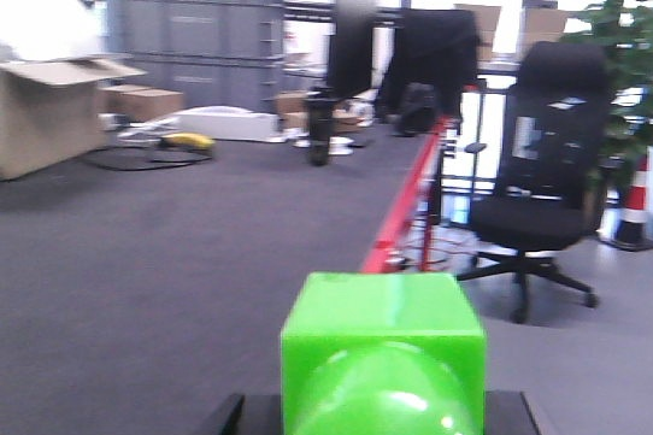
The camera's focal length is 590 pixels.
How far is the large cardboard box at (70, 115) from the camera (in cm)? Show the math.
True span ~ 24.0 cm
Endpoints: (68, 60), (73, 155)
Span in the image = sqrt((73 - 68)**2 + (155 - 60)**2) = 95 px
Depth = focal length * true span / span in the image = 590 * 24.0 / 95 = 149.1 cm
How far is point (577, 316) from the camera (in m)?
2.521
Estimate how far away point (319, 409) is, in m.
0.083
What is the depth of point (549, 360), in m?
2.178
